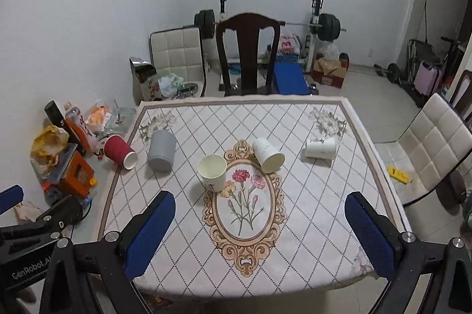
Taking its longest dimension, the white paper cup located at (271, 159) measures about 0.101 meters.
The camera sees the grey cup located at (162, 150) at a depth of 0.529 meters.
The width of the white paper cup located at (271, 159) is 0.059 meters.
